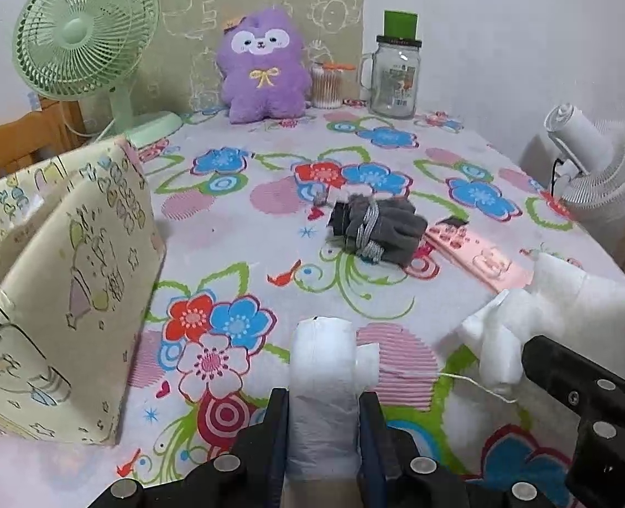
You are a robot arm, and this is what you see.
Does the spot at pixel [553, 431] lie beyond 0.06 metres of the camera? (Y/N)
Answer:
Y
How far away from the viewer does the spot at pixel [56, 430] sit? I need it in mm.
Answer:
Its depth is about 107 millimetres.
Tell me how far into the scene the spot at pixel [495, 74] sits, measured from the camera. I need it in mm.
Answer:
Its depth is about 596 millimetres.
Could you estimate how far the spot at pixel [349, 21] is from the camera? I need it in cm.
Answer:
52.5 centimetres.
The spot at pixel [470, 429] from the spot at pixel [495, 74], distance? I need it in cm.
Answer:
74.6 centimetres
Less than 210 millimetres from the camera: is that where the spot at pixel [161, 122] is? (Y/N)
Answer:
N
